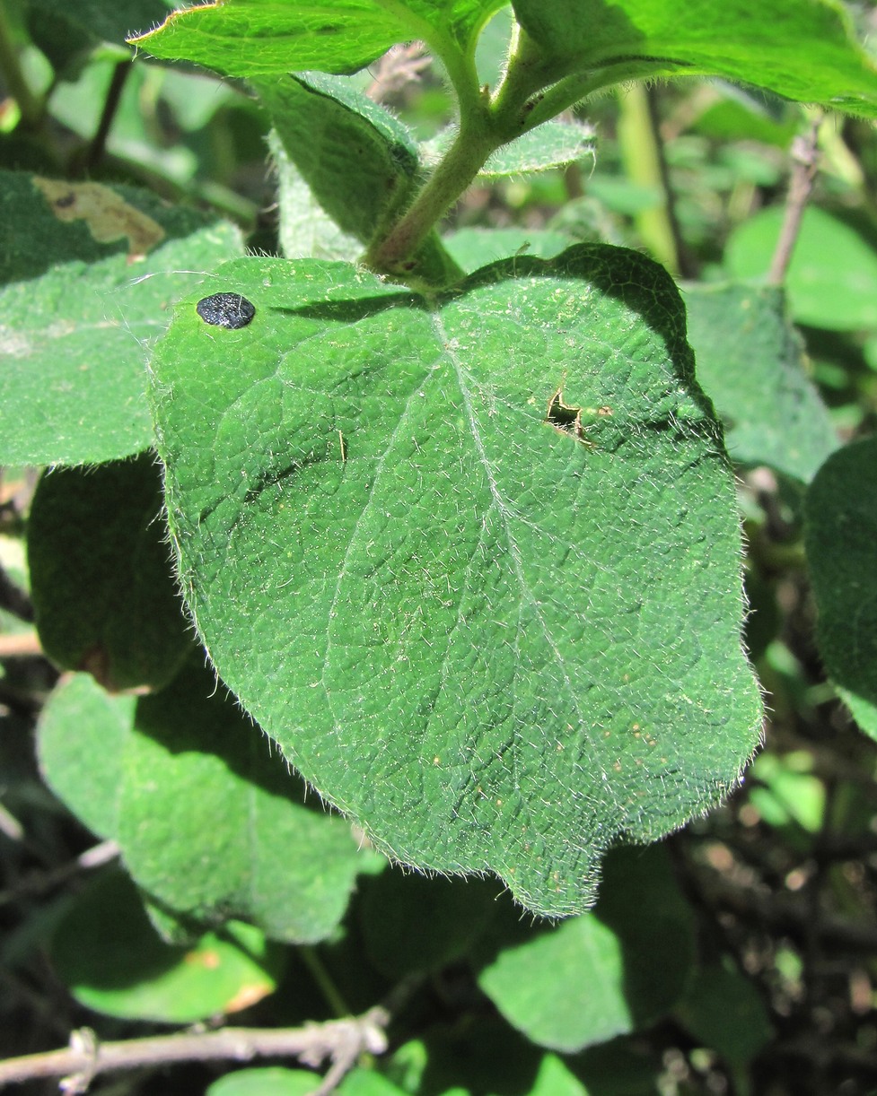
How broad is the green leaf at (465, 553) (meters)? 0.046 m
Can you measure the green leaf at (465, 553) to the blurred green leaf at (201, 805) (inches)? 1.7 in
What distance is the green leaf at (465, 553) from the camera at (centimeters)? 10.0 cm
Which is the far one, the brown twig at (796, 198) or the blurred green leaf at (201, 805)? the brown twig
